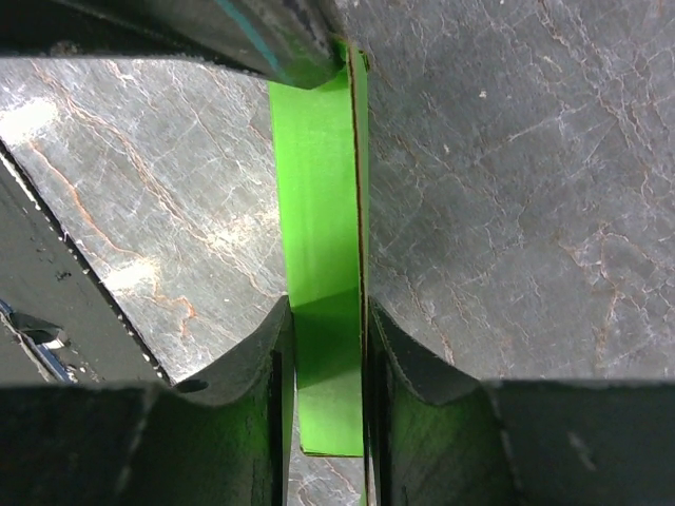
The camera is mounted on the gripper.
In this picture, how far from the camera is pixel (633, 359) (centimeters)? about 21.9cm
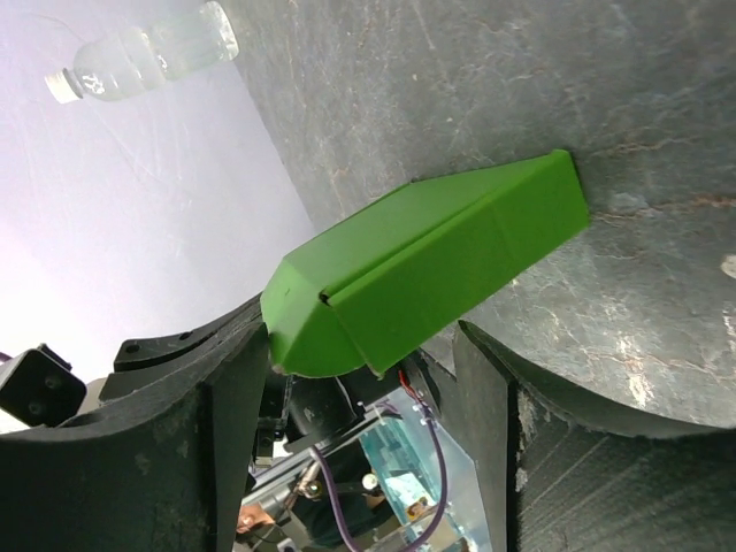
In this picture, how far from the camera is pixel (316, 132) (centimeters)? about 38.8cm
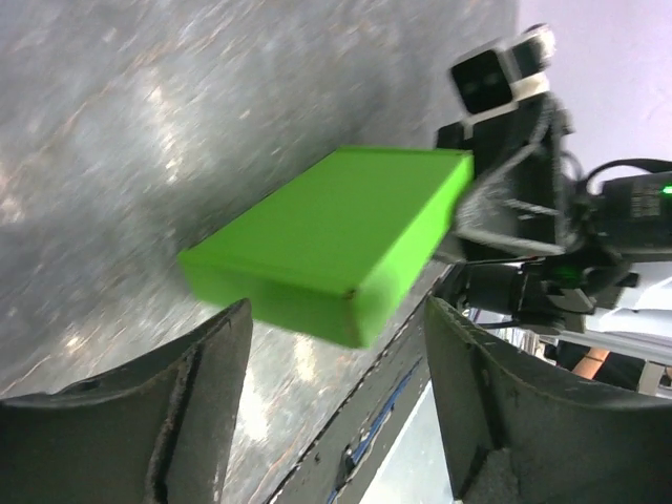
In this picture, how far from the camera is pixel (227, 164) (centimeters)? about 18.2cm
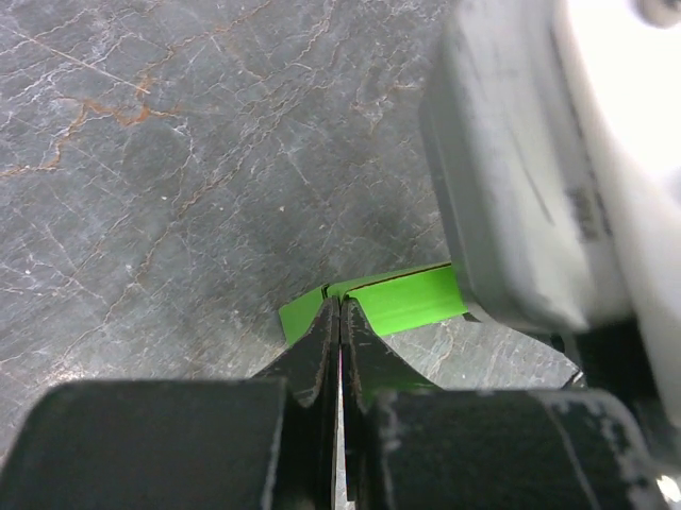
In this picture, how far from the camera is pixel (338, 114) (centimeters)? about 26.3cm
